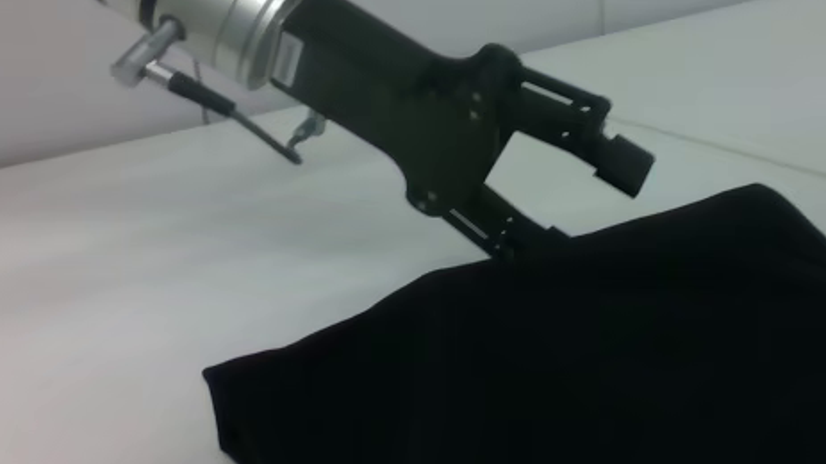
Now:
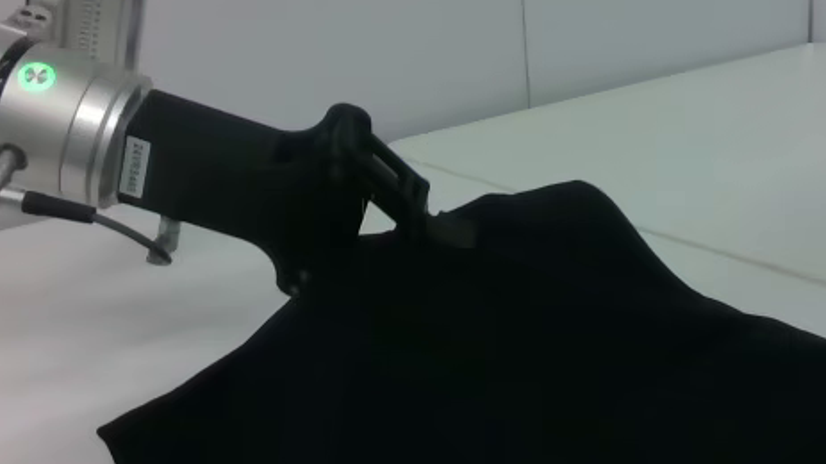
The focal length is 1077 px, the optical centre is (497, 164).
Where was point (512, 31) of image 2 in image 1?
out of view
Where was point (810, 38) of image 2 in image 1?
out of view
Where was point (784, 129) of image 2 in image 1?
out of view
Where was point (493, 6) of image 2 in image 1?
out of view
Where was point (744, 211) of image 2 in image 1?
out of view
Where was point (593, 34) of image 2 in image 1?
out of view
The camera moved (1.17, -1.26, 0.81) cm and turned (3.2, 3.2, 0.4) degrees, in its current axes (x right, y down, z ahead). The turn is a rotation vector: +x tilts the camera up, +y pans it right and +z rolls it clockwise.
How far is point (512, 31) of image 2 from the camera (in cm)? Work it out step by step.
Match in image 1: out of view, so can't triangulate
Depth by eye ≈ 100.2 cm
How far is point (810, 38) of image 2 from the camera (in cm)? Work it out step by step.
Match in image 1: out of view, so can't triangulate
Depth by eye ≈ 125.2 cm
